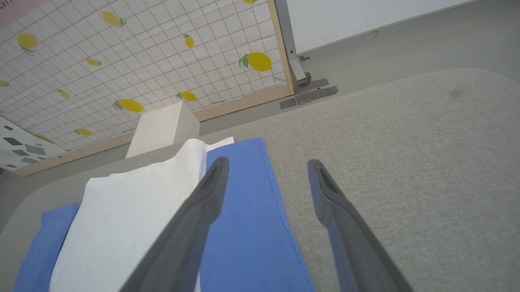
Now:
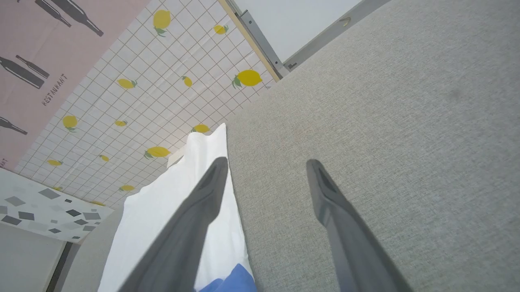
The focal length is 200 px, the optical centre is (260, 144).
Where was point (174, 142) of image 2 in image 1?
[153, 100]
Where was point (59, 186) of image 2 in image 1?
[0, 109]
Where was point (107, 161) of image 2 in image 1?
[66, 98]
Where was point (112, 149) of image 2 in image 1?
[75, 88]
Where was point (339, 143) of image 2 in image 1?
hidden
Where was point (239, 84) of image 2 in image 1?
[246, 65]
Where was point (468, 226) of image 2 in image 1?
out of view
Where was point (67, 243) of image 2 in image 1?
[0, 166]
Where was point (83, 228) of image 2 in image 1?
[22, 159]
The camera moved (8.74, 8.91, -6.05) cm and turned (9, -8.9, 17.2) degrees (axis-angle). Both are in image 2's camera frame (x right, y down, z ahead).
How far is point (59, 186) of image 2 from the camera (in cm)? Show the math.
In image 1: (0, 109)
Lens distortion: too large to triangulate
Estimated depth ≈ 102.5 cm
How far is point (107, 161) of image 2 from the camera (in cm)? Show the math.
In image 1: (66, 98)
Lens distortion: too large to triangulate
Estimated depth ≈ 98.8 cm
